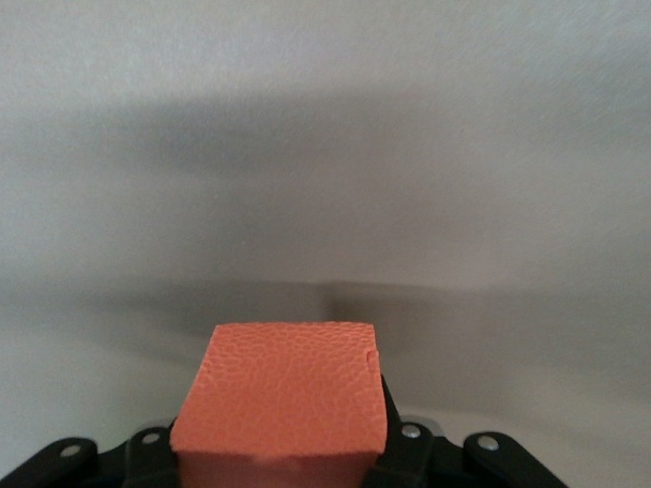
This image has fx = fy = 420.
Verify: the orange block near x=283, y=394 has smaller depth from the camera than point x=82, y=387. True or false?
true

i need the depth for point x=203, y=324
22.7 centimetres

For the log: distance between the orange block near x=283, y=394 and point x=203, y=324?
12.0 centimetres

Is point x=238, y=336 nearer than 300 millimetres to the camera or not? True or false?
true

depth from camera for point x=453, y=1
14.8 centimetres

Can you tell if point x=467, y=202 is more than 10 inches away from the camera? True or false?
false

